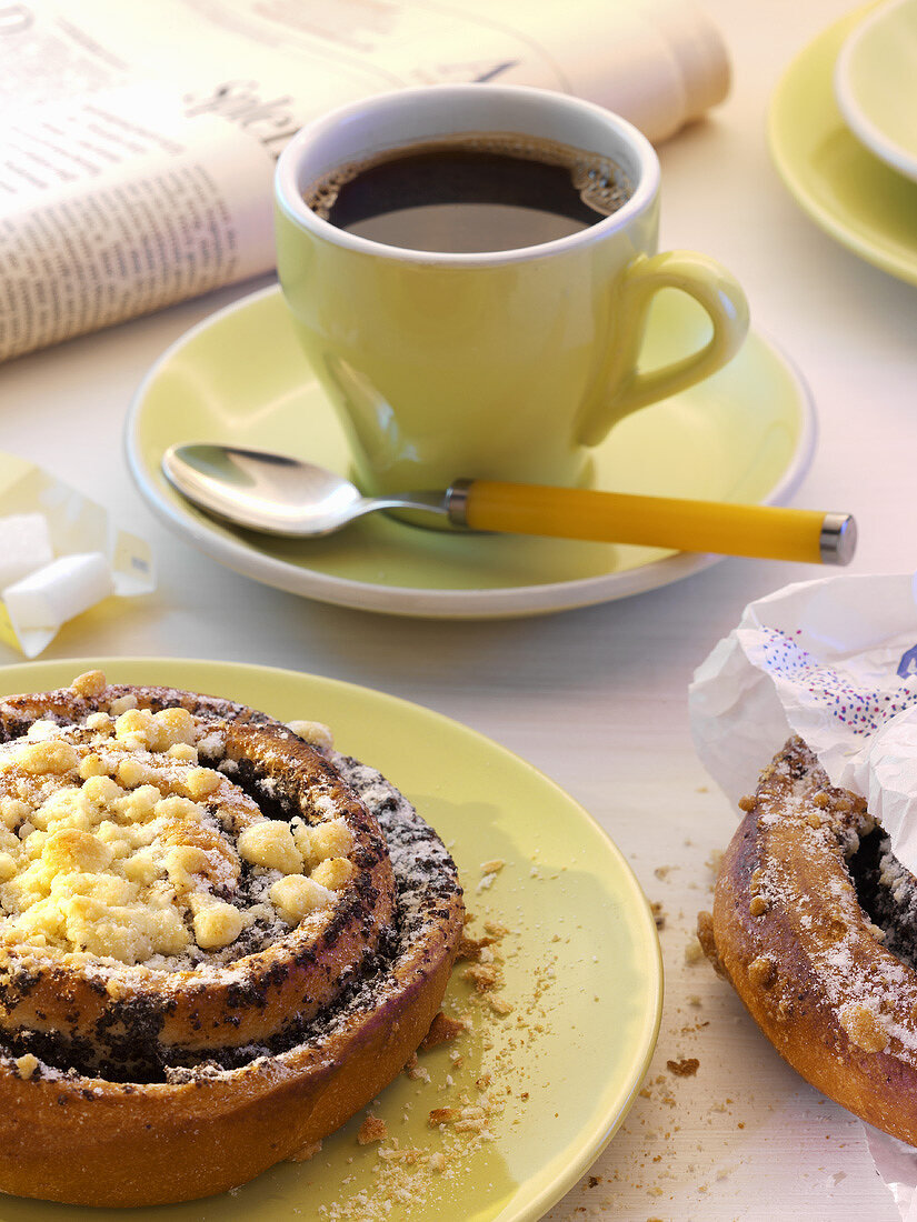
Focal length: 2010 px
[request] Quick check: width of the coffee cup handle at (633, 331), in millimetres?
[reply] 24 millimetres.
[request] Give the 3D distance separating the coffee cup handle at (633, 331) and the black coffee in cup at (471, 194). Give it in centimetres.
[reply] 4.9 centimetres.
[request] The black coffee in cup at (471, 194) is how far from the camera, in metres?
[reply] 0.426 metres.
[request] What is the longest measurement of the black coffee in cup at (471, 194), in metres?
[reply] 0.068 metres.
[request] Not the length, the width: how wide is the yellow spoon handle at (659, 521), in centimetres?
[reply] 0.9 centimetres.
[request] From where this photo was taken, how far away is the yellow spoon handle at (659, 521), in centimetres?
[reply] 38.9 centimetres.
